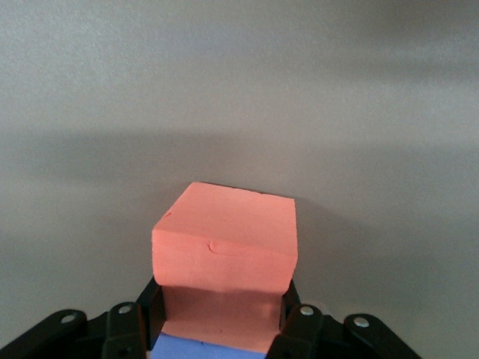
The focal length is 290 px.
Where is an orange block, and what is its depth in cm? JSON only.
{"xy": [225, 242], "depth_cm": 11.9}
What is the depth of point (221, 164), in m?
0.17
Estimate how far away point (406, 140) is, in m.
0.16
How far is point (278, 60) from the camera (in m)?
0.16
